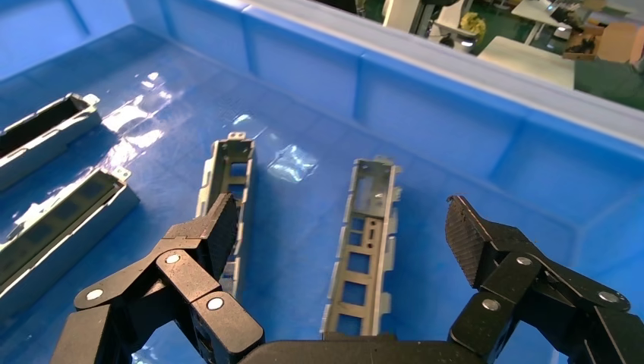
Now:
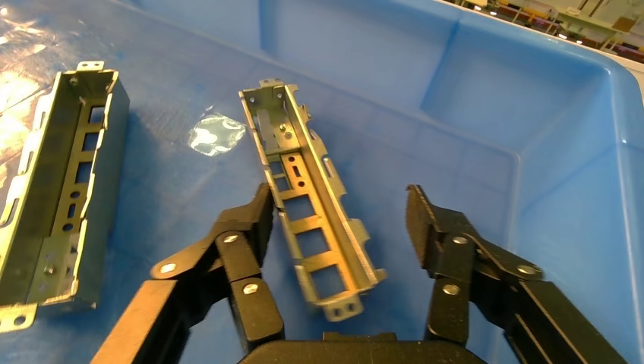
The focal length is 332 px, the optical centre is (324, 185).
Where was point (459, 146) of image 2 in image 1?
[529, 213]
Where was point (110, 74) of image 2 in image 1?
[249, 143]
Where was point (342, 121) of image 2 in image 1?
[423, 184]
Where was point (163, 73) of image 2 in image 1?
[278, 137]
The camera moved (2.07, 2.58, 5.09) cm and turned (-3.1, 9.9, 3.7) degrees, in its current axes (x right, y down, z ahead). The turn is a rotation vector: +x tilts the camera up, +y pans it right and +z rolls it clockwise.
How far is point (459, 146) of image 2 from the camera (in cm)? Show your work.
In image 1: (529, 213)
Lens distortion: small
Without the rotation = (529, 213) rotated by (3.1, -9.9, -3.7) degrees = (457, 183)
Shift in y = 183 − 146 = 37 px
Pixels from centre = 183 − 185 = -2 px
Depth = (focal length × move down − pixels from centre × move ahead) / shift = (332 × 2.58 − (-2) × 5.09) / 37 = (856.56 − (-10.18)) / 37 = 866.74 / 37 = 23.4 cm
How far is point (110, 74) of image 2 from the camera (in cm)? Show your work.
In image 1: (249, 143)
Lens distortion: small
Without the rotation = (249, 143) rotated by (3.1, -9.9, -3.7) degrees = (181, 129)
Shift in x = 181 − 110 = 71 px
Pixels from centre = 181 − 324 = -143 px
Depth = (focal length × move right − pixels from centre × move ahead) / shift = (332 × 2.07 − (-143) × 5.09) / 71 = (687.24 − (-727.87)) / 71 = 1415.11 / 71 = 19.9 cm
